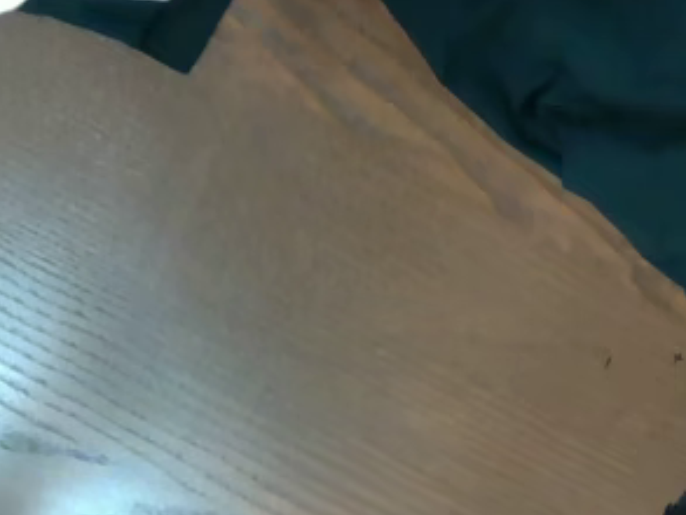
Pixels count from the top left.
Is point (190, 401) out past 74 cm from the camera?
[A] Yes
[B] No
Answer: B
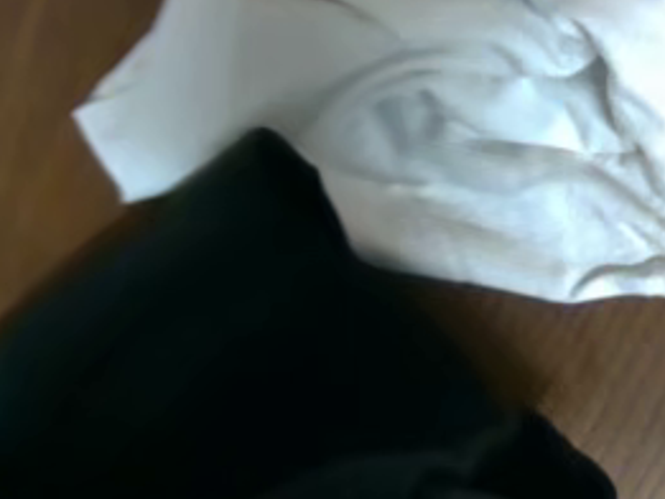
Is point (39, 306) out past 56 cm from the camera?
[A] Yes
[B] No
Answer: B
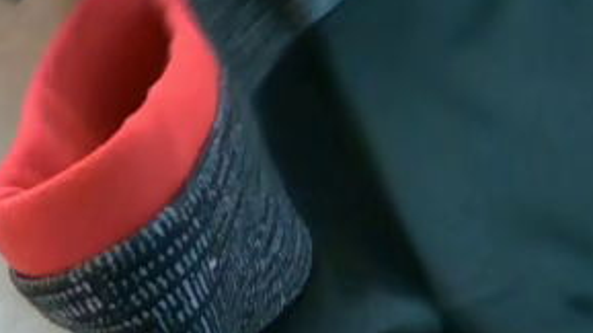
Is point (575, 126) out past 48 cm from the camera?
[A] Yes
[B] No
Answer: B
